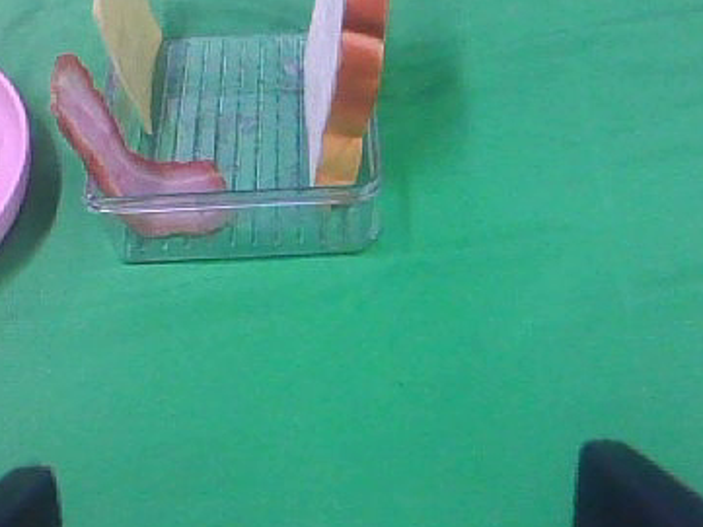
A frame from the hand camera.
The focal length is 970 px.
| depth gap pixel (485, 119) vs pixel (166, 454) | 125 mm |
| larger camera distance pixel (10, 393) or pixel (308, 137) | pixel (308, 137) |
| the green tabletop at (495, 366) distance from pixel (308, 137) | 166 mm |
| spatial distance pixel (388, 53) to pixel (10, 393) | 279 mm |
| pixel (388, 53) vs the green tabletop at (495, 366) farther | pixel (388, 53) |
